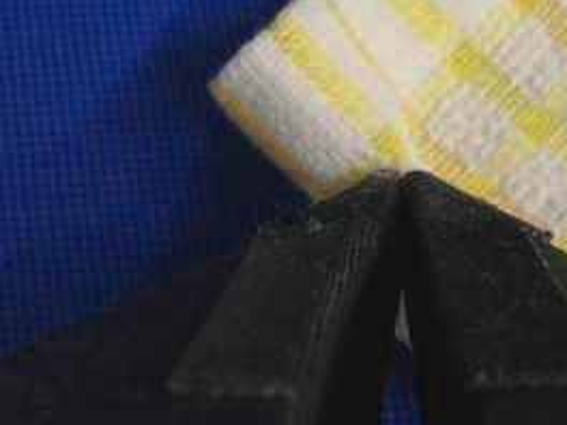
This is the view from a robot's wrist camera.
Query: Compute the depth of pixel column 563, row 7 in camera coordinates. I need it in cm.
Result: 19.0
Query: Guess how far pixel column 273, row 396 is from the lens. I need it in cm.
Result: 9.5
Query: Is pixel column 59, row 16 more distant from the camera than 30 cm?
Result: No.
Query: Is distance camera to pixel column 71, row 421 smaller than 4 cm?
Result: No.
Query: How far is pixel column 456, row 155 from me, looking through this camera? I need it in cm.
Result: 18.1
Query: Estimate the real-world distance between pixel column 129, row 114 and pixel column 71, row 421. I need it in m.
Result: 0.099
